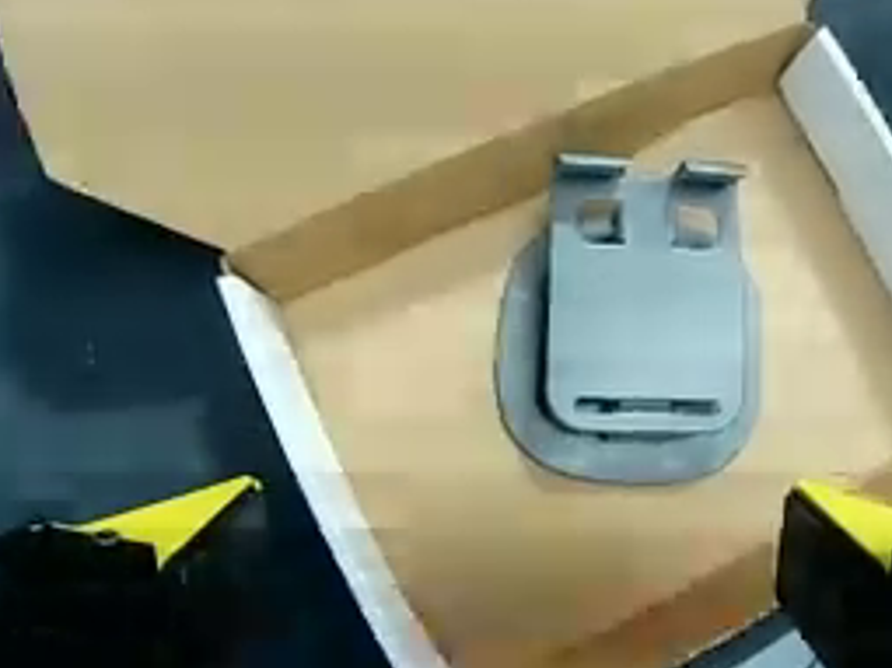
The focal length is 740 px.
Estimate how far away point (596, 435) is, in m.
0.20
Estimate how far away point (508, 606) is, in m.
0.20
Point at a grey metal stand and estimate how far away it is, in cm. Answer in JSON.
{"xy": [627, 334], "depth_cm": 20.5}
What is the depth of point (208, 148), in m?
0.17
